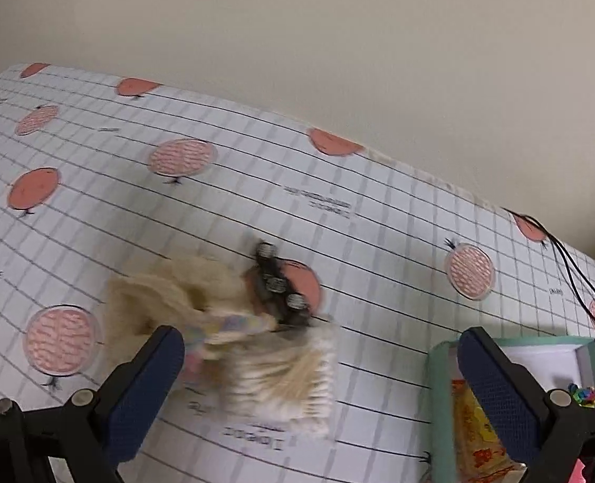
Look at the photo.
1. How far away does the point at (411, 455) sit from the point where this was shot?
0.191 m
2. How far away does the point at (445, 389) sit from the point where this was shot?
0.198 m
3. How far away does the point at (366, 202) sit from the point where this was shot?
0.323 m
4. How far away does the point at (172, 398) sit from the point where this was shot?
0.191 m
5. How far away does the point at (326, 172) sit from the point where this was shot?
0.337 m
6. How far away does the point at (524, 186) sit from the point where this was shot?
0.375 m
